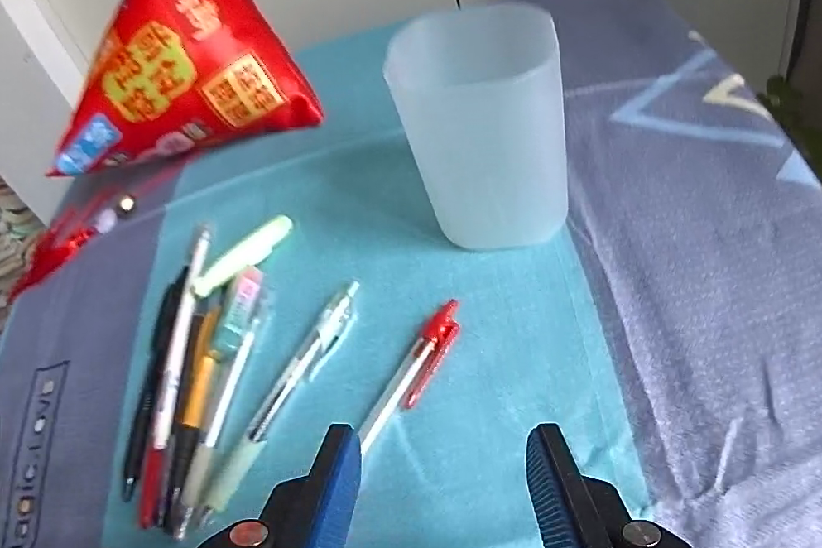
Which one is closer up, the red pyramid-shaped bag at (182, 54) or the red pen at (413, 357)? The red pen.
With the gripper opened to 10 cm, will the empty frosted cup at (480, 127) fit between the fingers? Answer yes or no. Yes.
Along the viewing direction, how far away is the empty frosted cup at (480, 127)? Approximately 7.0 in.
